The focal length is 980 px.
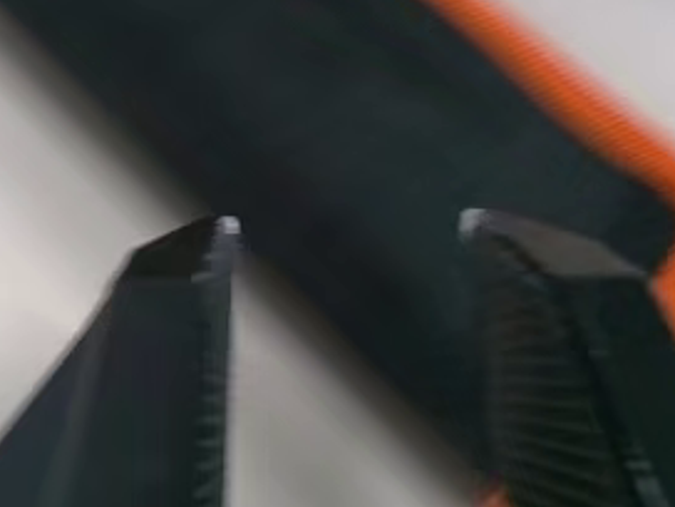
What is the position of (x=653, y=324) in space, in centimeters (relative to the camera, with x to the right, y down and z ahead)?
(2.3, 0.5, 7.4)

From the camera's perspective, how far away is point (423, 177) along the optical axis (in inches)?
6.13

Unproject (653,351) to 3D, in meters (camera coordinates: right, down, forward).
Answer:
(0.022, 0.007, 0.072)

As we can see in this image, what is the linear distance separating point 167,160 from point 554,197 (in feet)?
0.204

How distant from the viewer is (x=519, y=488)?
8.4 centimetres

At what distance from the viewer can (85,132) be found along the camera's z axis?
159 mm

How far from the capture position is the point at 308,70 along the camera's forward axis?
0.164 metres

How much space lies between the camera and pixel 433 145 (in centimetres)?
16.1

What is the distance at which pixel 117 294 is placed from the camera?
0.076 m

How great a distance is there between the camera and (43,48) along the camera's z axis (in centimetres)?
16.5

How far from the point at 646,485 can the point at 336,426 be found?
0.236 ft

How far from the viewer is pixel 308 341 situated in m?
0.144

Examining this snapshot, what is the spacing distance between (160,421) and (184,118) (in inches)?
3.77

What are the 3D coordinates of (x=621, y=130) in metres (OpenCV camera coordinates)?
(0.051, -0.022, 0.177)

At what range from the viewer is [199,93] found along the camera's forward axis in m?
0.156

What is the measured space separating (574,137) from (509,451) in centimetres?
9.4
